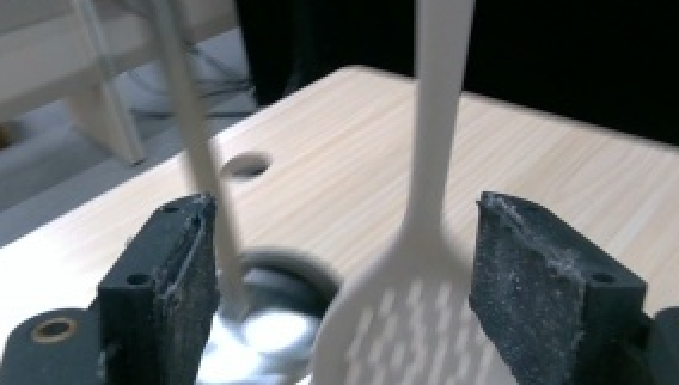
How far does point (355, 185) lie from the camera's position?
1.596ft

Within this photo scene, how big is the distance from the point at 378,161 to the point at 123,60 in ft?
4.094

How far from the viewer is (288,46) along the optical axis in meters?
1.415

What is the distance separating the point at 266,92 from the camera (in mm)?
1520

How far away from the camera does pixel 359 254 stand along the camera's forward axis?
410mm

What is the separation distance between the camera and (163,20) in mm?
224

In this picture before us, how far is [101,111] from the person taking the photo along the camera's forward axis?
159.6 centimetres

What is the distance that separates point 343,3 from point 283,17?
20.4cm

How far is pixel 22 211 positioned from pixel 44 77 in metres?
0.416

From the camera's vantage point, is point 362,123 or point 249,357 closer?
point 249,357

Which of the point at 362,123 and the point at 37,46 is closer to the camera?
the point at 362,123

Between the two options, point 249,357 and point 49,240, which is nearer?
point 249,357

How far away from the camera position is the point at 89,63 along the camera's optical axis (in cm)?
144.5

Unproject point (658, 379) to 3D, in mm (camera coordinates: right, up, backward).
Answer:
(39, -23, -65)

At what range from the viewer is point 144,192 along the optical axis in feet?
1.644

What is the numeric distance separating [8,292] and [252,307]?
0.681 ft

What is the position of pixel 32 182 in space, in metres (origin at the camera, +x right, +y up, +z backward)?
(-1.001, 0.031, -1.617)
